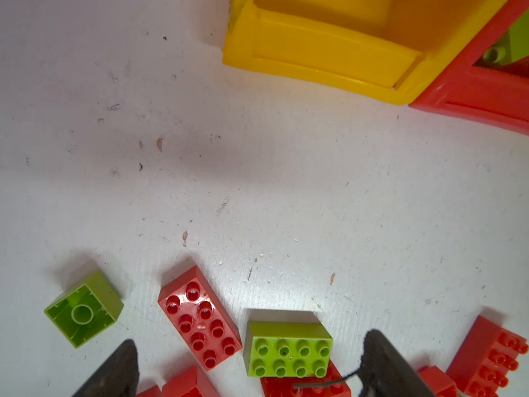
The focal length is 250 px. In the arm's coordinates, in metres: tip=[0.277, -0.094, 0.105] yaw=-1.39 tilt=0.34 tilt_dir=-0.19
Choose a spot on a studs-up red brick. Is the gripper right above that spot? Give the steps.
Studs-up red brick: pixel (193, 308)
Where the gripper would land: (209, 263)
Gap right in the picture: about -0.013 m
Gap up in the picture: about -0.024 m
Picture right, in the arm's axes = (cos(yaw), sin(yaw)) = (cos(-1.39), sin(-1.39)) = (0.180, -0.984)
Picture up, in the arm's axes = (-sin(yaw), cos(yaw)) = (0.984, 0.180)
Move = gap right * picture right + gap up * picture up = -0.013 * (0.180, -0.984) + (-0.024) * (0.984, 0.180) = (-0.026, 0.008) m
Target = tip + move = (0.277, -0.094) + (-0.026, 0.008) = (0.251, -0.086) m
Length of the move = sqrt((-0.026)^2 + 0.008^2) = 0.027 m
Lined up (within 0.02 m)? 0.027 >= 0.02, so no
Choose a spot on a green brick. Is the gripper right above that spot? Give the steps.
Green brick: pixel (84, 311)
Where the gripper would land: (209, 263)
Gap right in the picture: about -0.083 m
Gap up in the picture: about -0.022 m
Picture right, in the arm's axes = (cos(yaw), sin(yaw)) = (cos(-1.39), sin(-1.39)) = (0.180, -0.984)
Picture up, in the arm's axes = (-sin(yaw), cos(yaw)) = (0.984, 0.180)
Move = gap right * picture right + gap up * picture up = -0.083 * (0.180, -0.984) + (-0.022) * (0.984, 0.180) = (-0.037, 0.078) m
Target = tip + move = (0.277, -0.094) + (-0.037, 0.078) = (0.240, -0.016) m
Length of the move = sqrt((-0.037)^2 + 0.078^2) = 0.086 m
Lined up (within 0.02 m)? 0.086 >= 0.02, so no
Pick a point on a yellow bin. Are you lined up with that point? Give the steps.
Yellow bin: pixel (369, 42)
Where the gripper would land: (209, 263)
Gap right in the picture: about 0.082 m
Gap up in the picture: about 0.127 m
Picture right, in the arm's axes = (cos(yaw), sin(yaw)) = (cos(-1.39), sin(-1.39)) = (0.180, -0.984)
Picture up, in the arm's axes = (-sin(yaw), cos(yaw)) = (0.984, 0.180)
Move = gap right * picture right + gap up * picture up = 0.082 * (0.180, -0.984) + 0.127 * (0.984, 0.180) = (0.140, -0.058) m
Target = tip + move = (0.277, -0.094) + (0.140, -0.058) = (0.417, -0.152) m
Length of the move = sqrt(0.140^2 + (-0.058)^2) = 0.152 m
Lined up (within 0.02 m)? 0.152 >= 0.02, so no
